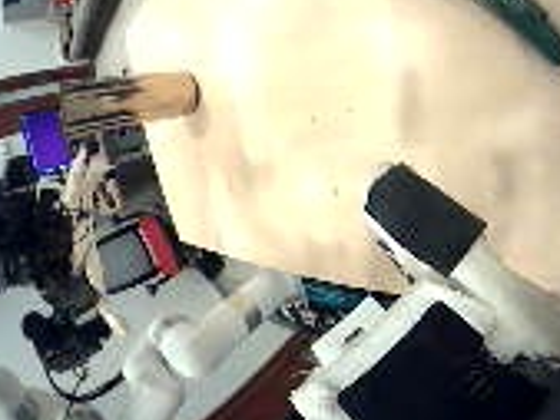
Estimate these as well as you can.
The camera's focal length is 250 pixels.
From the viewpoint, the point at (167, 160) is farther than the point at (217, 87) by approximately 9.9 in.
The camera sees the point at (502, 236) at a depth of 9.8 in.
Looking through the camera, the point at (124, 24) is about 71.2 in away.
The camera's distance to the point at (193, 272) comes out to 96.2 in.
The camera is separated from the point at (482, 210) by 10.0 in.
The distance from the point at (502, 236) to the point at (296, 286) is 17.2 in.
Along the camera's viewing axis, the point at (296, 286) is 23.4 in out.
